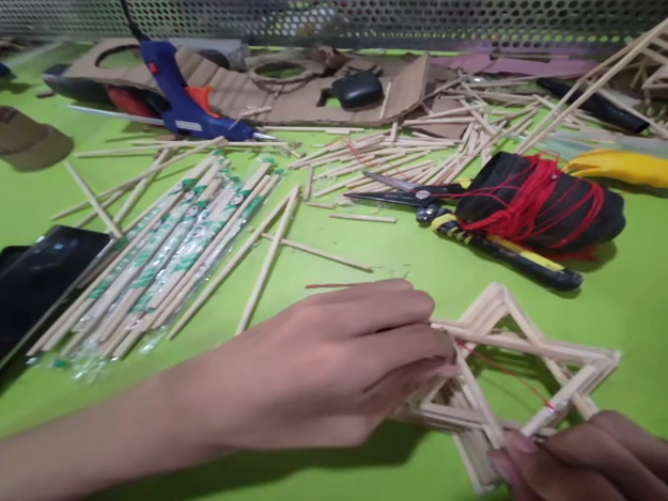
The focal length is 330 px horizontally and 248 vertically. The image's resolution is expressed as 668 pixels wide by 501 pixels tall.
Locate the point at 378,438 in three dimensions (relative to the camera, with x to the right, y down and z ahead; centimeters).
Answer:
(2.7, 14.4, 19.6)

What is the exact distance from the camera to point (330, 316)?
0.127 m

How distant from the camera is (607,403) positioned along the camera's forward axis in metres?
0.178

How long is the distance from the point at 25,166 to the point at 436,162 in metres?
0.440

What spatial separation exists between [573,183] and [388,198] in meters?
0.133

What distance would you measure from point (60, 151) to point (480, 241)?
47.0cm

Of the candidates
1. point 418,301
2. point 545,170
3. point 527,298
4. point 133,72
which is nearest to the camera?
point 418,301

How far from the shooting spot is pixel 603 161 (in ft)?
0.783

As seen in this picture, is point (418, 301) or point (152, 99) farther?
point (152, 99)

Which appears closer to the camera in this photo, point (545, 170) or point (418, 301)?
point (418, 301)

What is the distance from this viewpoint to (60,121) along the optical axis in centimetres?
45.3

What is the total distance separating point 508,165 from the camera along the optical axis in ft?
0.616

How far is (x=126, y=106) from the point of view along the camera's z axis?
378 mm

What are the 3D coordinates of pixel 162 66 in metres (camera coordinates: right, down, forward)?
(-0.154, -0.224, 0.315)

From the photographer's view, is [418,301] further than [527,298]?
No

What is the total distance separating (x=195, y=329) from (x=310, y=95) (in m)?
0.339

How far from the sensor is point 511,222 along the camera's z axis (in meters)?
0.193

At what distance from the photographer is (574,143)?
0.901 ft

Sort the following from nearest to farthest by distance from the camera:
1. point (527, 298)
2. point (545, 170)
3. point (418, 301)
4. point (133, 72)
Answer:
point (418, 301) < point (545, 170) < point (527, 298) < point (133, 72)

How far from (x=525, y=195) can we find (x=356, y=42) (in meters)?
0.378

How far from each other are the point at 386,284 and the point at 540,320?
128 millimetres

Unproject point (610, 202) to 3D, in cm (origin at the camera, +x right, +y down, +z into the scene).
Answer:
(17.0, -3.8, 18.6)

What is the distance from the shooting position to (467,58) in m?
0.364
